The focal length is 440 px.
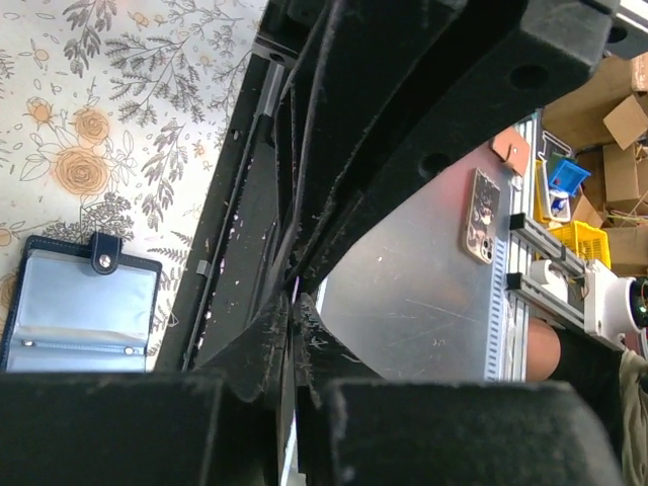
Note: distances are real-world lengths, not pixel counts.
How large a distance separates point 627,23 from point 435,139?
45mm

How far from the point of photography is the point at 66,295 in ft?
1.027

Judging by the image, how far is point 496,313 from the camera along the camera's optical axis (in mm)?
714

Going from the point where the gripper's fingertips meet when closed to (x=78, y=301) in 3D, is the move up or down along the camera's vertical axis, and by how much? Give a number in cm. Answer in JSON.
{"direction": "down", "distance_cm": 2.4}

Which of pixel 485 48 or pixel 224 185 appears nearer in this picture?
pixel 485 48

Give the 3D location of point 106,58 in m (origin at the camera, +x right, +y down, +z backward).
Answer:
(-0.190, -0.162, -0.369)

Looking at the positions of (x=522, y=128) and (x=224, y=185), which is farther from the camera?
(x=522, y=128)

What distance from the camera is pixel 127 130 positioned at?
1.220 feet

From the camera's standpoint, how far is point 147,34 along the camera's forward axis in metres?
0.397

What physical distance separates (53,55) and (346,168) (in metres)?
0.342

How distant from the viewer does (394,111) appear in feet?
0.374

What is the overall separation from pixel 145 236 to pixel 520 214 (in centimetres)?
64.9

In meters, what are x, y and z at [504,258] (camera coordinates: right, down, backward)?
(0.304, 0.027, -0.754)

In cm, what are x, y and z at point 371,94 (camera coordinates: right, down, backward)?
(1.1, -3.5, -10.3)

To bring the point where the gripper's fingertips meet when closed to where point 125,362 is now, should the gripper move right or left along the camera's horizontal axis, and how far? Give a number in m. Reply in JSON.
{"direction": "left", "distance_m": 0.145}

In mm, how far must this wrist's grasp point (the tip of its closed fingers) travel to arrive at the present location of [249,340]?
52

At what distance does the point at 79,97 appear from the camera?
34.9 centimetres

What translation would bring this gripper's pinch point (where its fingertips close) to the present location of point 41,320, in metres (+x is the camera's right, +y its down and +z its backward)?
(-0.192, 0.036, -0.150)

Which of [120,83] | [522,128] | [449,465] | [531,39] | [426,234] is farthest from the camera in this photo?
[522,128]

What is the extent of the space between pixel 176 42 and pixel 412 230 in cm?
37.1

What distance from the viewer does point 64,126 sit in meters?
0.338

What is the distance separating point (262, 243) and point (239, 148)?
10.2 centimetres

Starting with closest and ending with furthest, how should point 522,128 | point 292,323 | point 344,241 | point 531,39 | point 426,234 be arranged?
point 531,39 < point 292,323 < point 344,241 < point 426,234 < point 522,128

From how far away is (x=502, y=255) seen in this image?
0.752 meters

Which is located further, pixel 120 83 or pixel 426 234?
pixel 426 234

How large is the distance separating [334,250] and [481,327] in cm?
60.0

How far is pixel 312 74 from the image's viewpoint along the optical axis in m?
0.139
